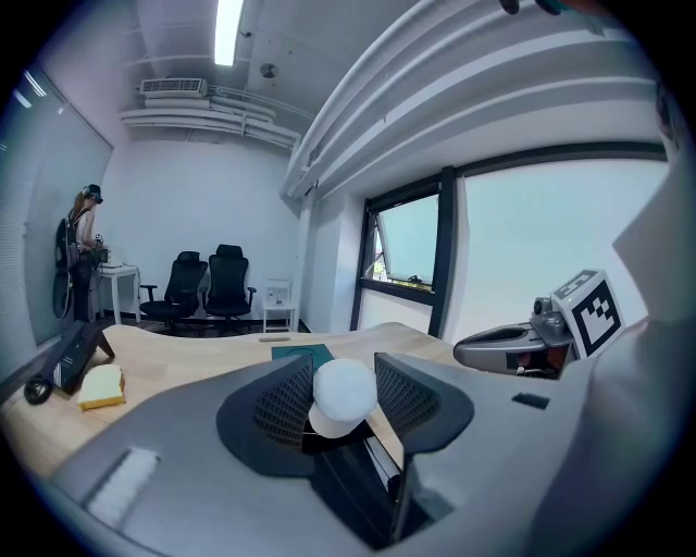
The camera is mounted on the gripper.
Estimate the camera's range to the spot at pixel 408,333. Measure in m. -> 0.77 meters
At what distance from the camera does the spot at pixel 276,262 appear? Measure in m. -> 2.38 meters
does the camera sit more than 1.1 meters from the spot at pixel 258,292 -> Yes
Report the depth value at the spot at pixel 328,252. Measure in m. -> 1.83 meters
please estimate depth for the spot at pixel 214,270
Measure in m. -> 1.76 meters
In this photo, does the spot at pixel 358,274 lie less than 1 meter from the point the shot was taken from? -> No
